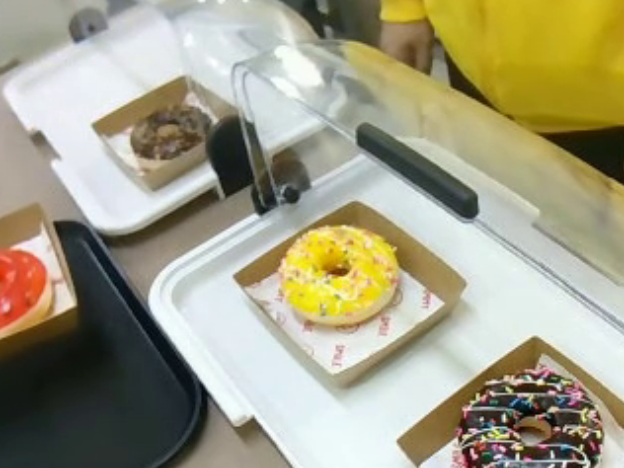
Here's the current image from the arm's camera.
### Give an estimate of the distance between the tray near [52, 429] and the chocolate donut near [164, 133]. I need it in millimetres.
~391 mm

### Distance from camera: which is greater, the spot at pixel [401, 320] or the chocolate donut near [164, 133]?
The chocolate donut near [164, 133], by depth.

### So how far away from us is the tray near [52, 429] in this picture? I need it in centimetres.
It's roughly 60.3 cm from the lens.

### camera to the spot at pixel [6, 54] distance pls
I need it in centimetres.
The depth is 258.8 cm.

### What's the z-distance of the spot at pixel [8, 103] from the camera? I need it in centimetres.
The depth is 110.2 cm.

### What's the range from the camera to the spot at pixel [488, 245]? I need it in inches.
Estimated at 23.5 in.

